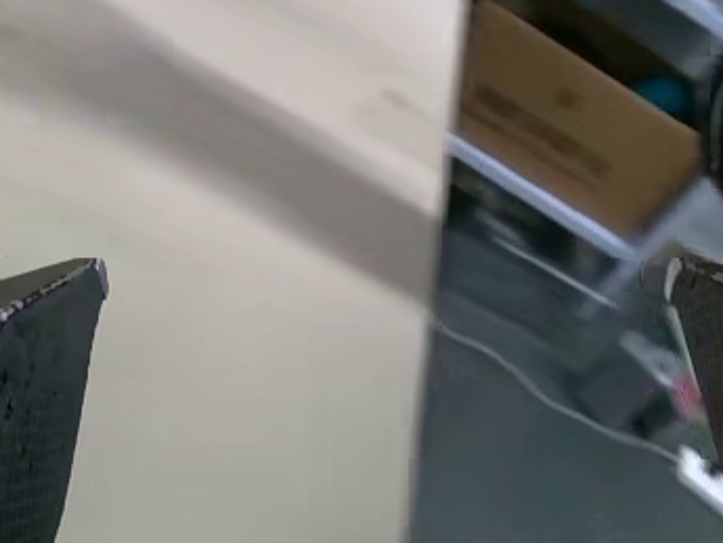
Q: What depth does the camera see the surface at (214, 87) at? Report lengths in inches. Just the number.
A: 14.0
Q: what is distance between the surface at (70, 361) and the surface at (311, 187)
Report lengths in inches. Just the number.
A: 10.3
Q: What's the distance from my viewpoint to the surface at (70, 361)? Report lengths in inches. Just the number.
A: 3.5
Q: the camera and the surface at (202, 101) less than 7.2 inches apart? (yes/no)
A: no
